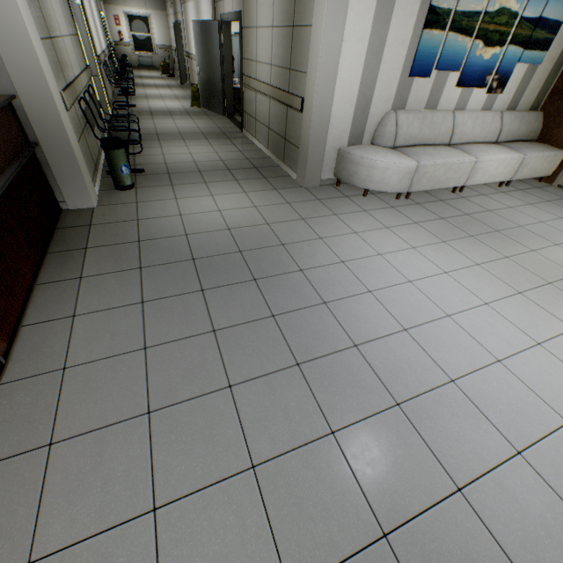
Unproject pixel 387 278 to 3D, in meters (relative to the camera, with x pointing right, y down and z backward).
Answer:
(1.09, -0.03, -2.90)

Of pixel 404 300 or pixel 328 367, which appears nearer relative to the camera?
pixel 328 367

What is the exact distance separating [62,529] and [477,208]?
18.5ft

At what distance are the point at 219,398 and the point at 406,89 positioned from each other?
194 inches

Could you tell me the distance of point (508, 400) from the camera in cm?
194

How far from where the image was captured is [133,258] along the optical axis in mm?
2854

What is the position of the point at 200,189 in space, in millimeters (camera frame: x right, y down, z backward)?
(-1224, -1383, -4234)

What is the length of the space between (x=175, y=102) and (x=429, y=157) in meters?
8.77

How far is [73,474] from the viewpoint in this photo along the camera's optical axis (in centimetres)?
145

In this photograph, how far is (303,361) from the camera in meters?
2.07

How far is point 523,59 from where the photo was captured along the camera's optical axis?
4.66m

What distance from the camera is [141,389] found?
71.6 inches

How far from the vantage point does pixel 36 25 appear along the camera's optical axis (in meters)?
2.82

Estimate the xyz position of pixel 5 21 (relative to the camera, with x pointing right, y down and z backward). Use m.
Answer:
(-2.38, -2.25, -2.43)

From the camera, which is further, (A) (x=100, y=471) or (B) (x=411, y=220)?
(B) (x=411, y=220)

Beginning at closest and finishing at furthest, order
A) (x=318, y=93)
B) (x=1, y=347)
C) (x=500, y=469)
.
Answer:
(x=500, y=469)
(x=1, y=347)
(x=318, y=93)

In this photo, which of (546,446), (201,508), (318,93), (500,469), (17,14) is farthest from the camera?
(318,93)

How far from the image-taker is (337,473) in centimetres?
154

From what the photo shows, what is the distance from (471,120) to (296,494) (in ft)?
19.8

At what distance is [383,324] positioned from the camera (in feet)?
7.89

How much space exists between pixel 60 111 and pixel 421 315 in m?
4.13

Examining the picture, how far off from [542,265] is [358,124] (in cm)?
306

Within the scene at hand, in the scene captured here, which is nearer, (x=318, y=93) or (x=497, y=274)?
(x=497, y=274)
